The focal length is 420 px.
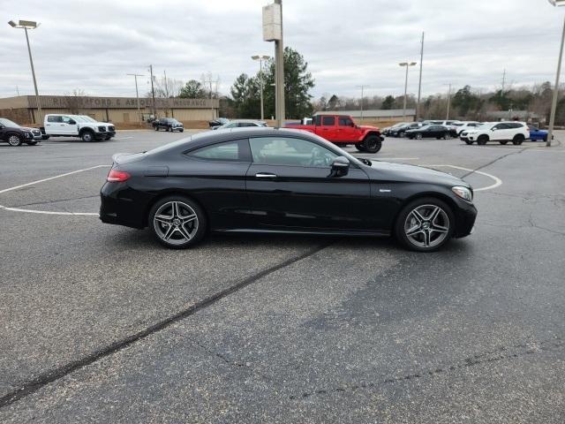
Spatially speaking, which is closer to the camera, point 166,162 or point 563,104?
point 166,162

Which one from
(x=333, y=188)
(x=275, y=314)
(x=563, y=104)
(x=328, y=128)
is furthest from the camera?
(x=563, y=104)

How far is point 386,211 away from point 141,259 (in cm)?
289

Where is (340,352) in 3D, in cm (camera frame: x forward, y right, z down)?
(291, 40, 98)

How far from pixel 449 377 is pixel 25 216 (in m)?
6.52

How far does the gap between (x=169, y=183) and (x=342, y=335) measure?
2.82 metres

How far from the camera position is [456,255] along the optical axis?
193 inches

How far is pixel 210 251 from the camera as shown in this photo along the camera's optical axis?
4973 mm

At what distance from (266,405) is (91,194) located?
23.8ft

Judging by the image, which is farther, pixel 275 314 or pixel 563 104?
pixel 563 104

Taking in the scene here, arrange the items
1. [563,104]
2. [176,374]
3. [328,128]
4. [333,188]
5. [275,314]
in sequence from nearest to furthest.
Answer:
[176,374]
[275,314]
[333,188]
[328,128]
[563,104]

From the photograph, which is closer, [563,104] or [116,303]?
[116,303]

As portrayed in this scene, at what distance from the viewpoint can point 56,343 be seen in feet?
9.72

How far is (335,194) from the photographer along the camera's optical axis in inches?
193

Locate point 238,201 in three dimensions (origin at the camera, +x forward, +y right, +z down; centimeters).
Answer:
(494, -52, -12)

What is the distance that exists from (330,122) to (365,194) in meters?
17.0

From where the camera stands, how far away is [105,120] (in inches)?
2714

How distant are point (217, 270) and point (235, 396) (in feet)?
6.55

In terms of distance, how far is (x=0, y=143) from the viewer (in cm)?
2619

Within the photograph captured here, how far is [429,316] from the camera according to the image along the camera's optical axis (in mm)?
3418

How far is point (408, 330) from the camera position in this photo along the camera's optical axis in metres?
3.19

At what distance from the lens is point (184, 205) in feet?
16.3

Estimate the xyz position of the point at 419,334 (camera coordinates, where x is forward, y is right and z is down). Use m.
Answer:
(3.14, 1.04, 0.92)
